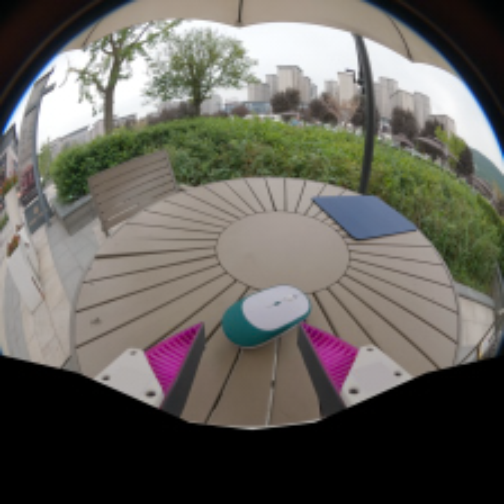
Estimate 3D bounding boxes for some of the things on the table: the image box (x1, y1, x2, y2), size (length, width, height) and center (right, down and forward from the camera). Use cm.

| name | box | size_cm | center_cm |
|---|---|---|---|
| teal and white mouse | [223, 286, 310, 349] | [9.7, 5.1, 3.2] | [1.7, 7.1, 20.6] |

